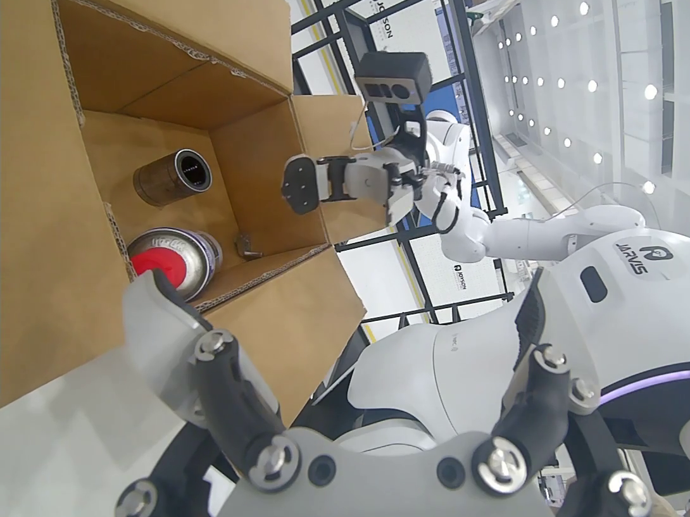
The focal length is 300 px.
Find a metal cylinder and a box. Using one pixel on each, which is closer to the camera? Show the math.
Metal cylinder: pixel (181, 174), depth ≈ 32.8 cm
Box: pixel (150, 44), depth ≈ 24.8 cm
Comparison: 24.8 < 32.8
Answer: box
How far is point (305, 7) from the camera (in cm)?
251.0
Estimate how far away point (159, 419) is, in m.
0.326
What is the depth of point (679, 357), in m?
0.286
